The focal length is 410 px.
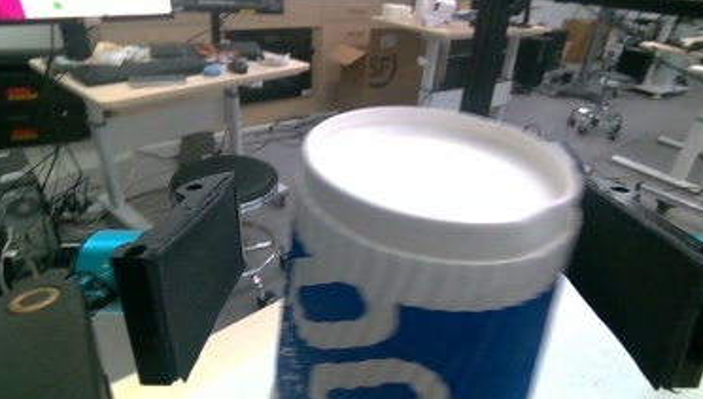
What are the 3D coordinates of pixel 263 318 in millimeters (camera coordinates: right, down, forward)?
(-110, 149, 519)

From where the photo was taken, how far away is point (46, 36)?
7.355 feet

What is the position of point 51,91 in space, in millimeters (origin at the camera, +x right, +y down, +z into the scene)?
(-1587, -572, 2177)

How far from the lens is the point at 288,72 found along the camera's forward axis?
157.3 cm

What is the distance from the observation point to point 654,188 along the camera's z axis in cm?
222.9

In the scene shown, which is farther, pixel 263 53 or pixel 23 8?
pixel 263 53

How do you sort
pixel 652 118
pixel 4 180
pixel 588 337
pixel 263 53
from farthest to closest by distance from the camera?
pixel 652 118 > pixel 263 53 > pixel 4 180 > pixel 588 337

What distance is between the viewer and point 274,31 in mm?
2514

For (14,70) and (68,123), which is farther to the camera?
(68,123)

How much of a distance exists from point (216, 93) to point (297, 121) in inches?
39.83

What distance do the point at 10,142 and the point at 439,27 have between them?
235.3 cm

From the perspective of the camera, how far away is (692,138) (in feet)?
7.17

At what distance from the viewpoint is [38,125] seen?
7.273 feet

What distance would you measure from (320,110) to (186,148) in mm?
1076

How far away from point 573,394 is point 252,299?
3.754 feet

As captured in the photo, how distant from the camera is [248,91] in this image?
2.59m

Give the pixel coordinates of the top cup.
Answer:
[435, 277]

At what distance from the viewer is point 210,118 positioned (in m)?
1.89
